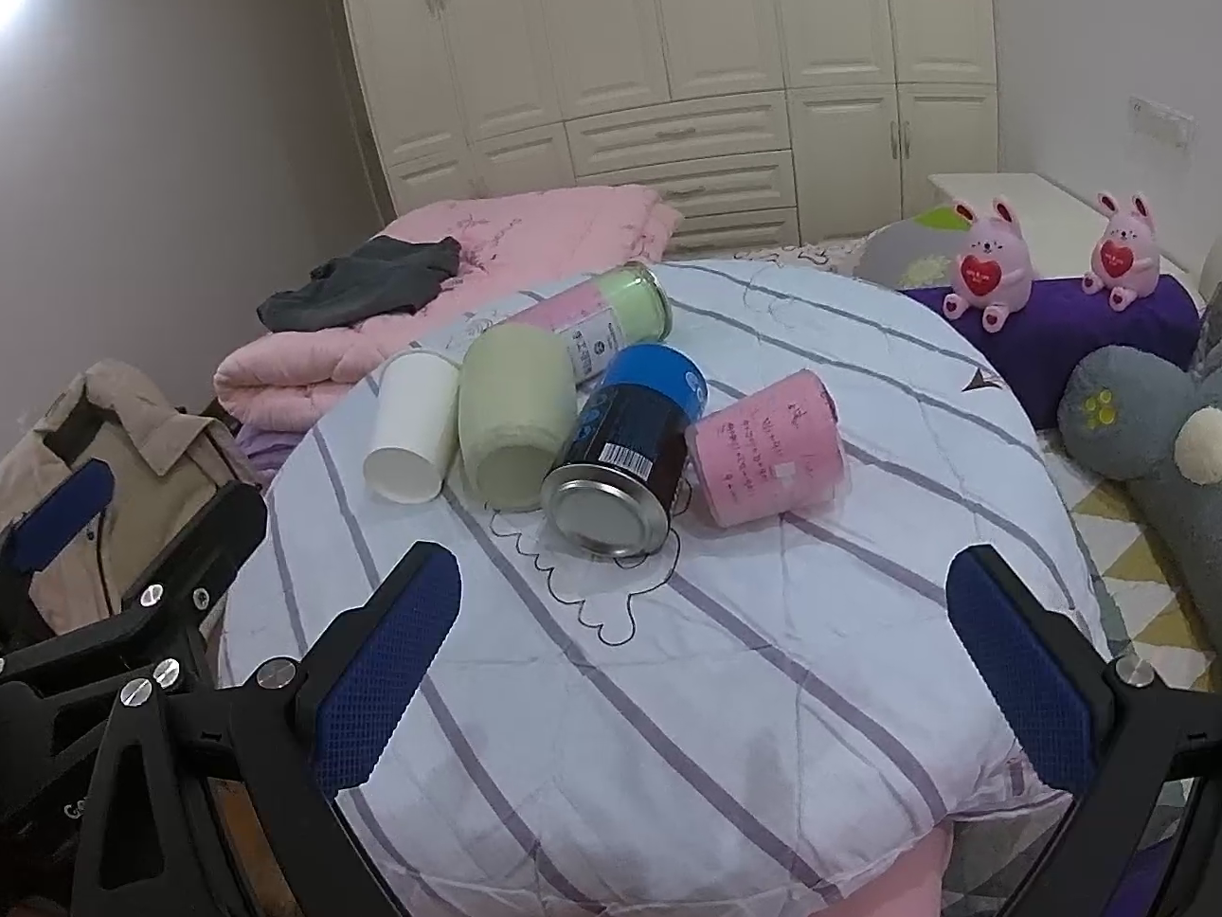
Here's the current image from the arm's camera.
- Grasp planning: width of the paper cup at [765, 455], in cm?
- That'd be about 6.6cm.
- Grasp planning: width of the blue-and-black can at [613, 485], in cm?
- That'd be about 5.8cm.
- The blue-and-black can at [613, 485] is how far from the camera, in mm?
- Estimated at 258mm.
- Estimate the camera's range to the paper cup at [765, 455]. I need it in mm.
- It's roughly 264mm from the lens.
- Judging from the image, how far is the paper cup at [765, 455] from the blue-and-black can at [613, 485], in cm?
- Somewhere around 7.0cm.
